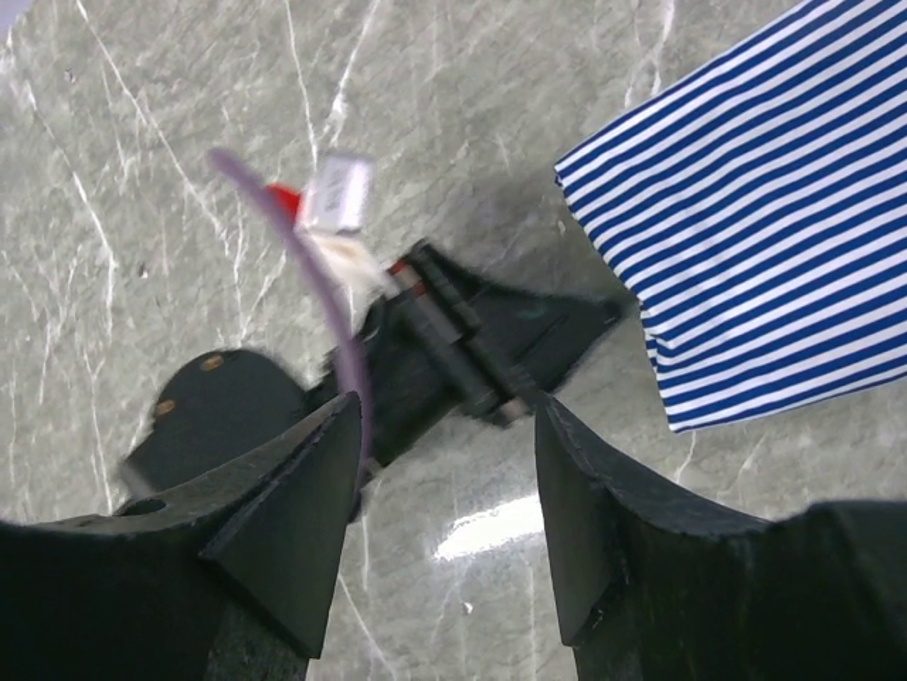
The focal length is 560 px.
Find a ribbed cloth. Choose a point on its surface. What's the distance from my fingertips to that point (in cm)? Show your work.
Where the fingertips would meet: pixel (445, 407), depth ≈ 14.9 cm
Ribbed cloth: pixel (741, 199), depth ≈ 29.5 cm
Ahead = object depth - fingertip depth = 29.5 - 14.9 = 14.6 cm
Right of the fingertips ≈ 15.3 cm
Down from the fingertips ≈ -9.2 cm
Straight-line distance = √(ahead² + right² + down²) = √(14.6² + 15.3² + (-9.2)²) = 23.1 cm
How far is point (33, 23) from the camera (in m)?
0.513
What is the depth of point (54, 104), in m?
0.510
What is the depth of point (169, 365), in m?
0.475
